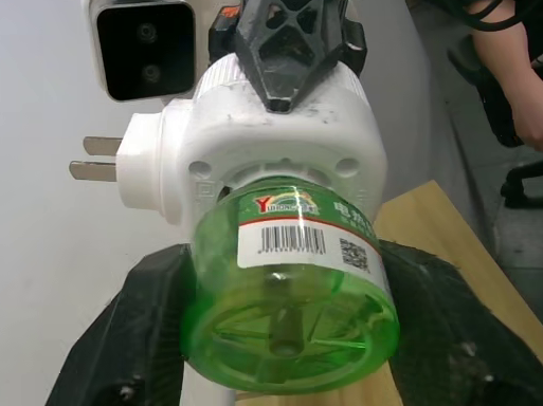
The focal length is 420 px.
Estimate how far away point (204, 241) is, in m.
0.085
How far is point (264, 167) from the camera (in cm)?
9.8
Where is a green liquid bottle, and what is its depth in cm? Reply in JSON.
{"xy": [292, 315], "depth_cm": 7.3}
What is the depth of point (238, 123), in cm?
9.2
